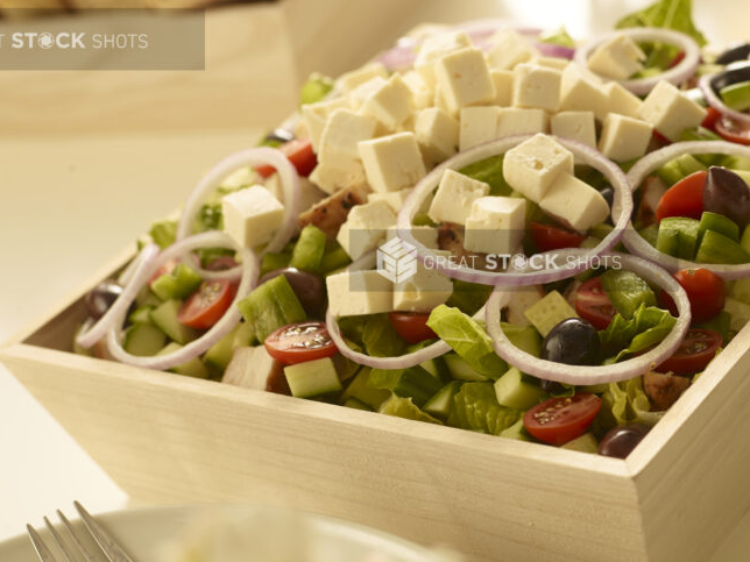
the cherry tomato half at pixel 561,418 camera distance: 57.4 centimetres
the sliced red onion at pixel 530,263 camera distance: 62.0 centimetres
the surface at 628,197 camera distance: 63.4 centimetres
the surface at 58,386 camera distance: 65.3 centimetres
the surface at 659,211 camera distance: 63.4 centimetres
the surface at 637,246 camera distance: 62.5 centimetres
